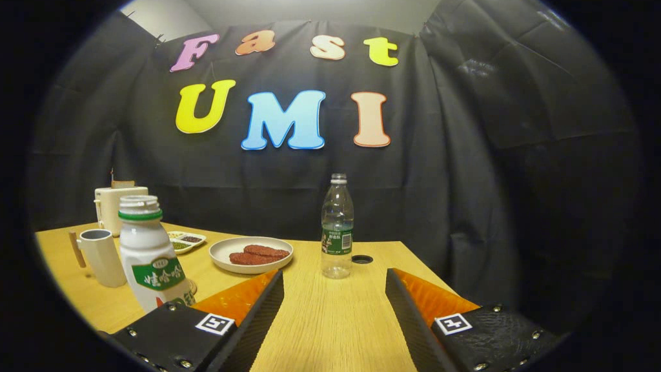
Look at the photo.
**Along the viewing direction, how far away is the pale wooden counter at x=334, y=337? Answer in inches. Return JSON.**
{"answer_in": 7.6}

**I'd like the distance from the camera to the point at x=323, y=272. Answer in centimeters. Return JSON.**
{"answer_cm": 38.7}

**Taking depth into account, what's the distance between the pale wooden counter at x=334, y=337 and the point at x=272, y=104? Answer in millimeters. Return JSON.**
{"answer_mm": 890}

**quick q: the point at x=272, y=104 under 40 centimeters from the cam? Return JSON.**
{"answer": false}

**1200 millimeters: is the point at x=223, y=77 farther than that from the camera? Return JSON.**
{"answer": false}

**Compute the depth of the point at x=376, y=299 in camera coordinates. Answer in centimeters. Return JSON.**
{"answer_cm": 28.6}

